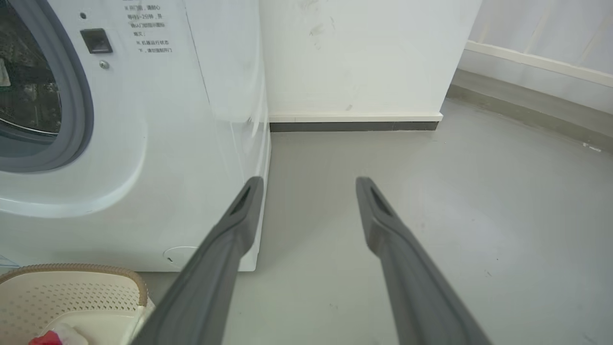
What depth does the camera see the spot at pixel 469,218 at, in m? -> 0.647 m.
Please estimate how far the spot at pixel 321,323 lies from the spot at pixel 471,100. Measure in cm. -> 122.6 cm.
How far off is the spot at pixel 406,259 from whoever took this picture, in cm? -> 7.1 cm.
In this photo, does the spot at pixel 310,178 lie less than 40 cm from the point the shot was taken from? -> No.
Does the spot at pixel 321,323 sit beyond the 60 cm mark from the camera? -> No.
